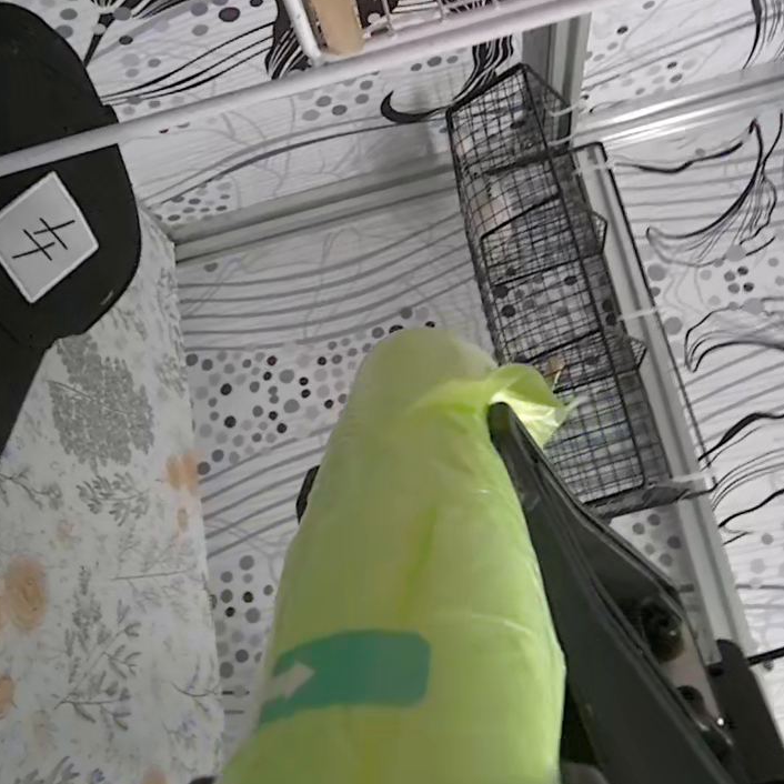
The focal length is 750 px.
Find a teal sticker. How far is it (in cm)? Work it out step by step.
Location: (369, 667)
Edges: (269, 683), (428, 662)
Apparent size = √((428 - 269)² + (683 - 662)²) = 160 px
Physical size ≈ 1.9 cm
Distance from the camera = focal length · physical size / apparent size = 750 · 1.9 / 160 = 8.9 cm
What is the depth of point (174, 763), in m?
0.560
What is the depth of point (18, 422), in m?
0.443
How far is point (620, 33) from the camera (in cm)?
67.0
